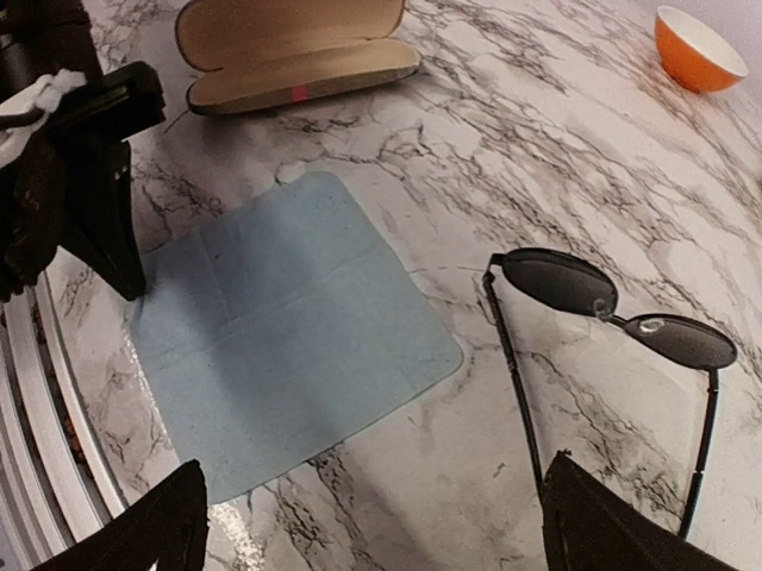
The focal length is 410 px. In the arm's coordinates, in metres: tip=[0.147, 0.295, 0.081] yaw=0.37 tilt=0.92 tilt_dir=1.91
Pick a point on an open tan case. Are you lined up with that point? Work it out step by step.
Open tan case: at (292, 48)
Going straight down, the gripper lands at: (367, 484)
Offset right in the picture ≈ -0.053 m
Offset up in the picture ≈ 0.269 m
Picture right, in the arm's axes = (cos(yaw), sin(yaw)) = (cos(0.37), sin(0.37)) = (0.932, 0.362)
Picture up, in the arm's axes = (-sin(yaw), cos(yaw)) = (-0.362, 0.932)
Move = offset right · picture right + offset up · picture up = -0.053 · (0.932, 0.362) + 0.269 · (-0.362, 0.932) = (-0.147, 0.232) m
New position = tip + move = (0.147, 0.295) + (-0.147, 0.232) = (0.000, 0.527) m
Distance to move = √((-0.147)² + 0.232²) = 0.275 m
Lined up (within 0.02 m)? 0.275 ≥ 0.02, so no
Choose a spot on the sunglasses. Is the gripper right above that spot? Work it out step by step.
Sunglasses: at (607, 303)
Going straight down, the gripper lands at: (367, 484)
Offset right in the picture ≈ 0.108 m
Offset up in the picture ≈ 0.069 m
Picture right, in the arm's axes = (cos(yaw), sin(yaw)) = (cos(0.37), sin(0.37)) = (0.932, 0.362)
Picture up, in the arm's axes = (-sin(yaw), cos(yaw)) = (-0.362, 0.932)
Move = offset right · picture right + offset up · picture up = 0.108 · (0.932, 0.362) + 0.069 · (-0.362, 0.932) = (0.076, 0.103) m
New position = tip + move = (0.147, 0.295) + (0.076, 0.103) = (0.223, 0.398) m
Distance to move = √(0.076² + 0.103²) = 0.128 m
Lined up (within 0.02 m)? 0.128 ≥ 0.02, so no
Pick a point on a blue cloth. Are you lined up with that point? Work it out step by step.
Blue cloth: at (286, 333)
Going straight down, the gripper lands at: (367, 484)
Offset right in the picture ≈ -0.038 m
Offset up in the picture ≈ 0.068 m
Picture right, in the arm's axes = (cos(yaw), sin(yaw)) = (cos(0.37), sin(0.37)) = (0.932, 0.362)
Picture up, in the arm's axes = (-sin(yaw), cos(yaw)) = (-0.362, 0.932)
Move = offset right · picture right + offset up · picture up = -0.038 · (0.932, 0.362) + 0.068 · (-0.362, 0.932) = (-0.060, 0.050) m
New position = tip + move = (0.147, 0.295) + (-0.060, 0.050) = (0.087, 0.345) m
Distance to move = √((-0.060)² + 0.050²) = 0.078 m
Lined up (within 0.02 m)? 0.078 ≥ 0.02, so no
